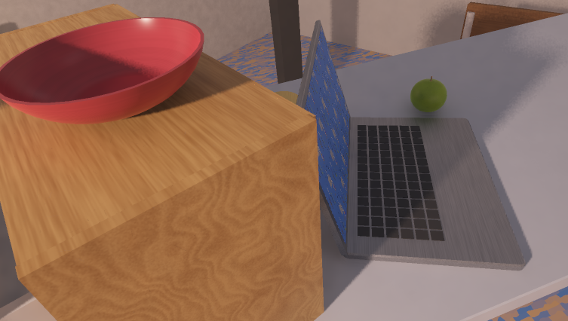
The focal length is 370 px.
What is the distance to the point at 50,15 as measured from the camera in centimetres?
221.3

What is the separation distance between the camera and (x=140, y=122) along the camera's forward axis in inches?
11.37

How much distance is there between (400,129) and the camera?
0.683 metres

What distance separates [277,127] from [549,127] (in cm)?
62.6

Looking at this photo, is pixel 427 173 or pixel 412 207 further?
pixel 427 173

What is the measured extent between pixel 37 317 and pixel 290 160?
18.3 cm

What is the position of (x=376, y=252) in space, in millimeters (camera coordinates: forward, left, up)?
(484, -119, -119)

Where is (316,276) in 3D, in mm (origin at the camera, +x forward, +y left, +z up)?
(386, -33, -120)

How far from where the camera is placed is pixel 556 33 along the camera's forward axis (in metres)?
0.965

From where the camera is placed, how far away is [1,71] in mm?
288

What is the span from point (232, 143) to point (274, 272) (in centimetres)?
13.6

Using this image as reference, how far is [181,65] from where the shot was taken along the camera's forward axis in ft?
0.871

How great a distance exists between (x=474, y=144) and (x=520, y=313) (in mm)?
1057

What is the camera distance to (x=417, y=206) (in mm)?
536

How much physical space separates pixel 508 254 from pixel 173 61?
0.449 meters

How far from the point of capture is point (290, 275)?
35.0 centimetres

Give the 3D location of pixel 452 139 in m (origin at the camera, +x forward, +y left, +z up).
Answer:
(0.648, -0.292, 0.036)

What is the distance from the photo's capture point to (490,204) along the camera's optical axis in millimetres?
529

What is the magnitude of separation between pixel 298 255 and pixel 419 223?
0.242 meters
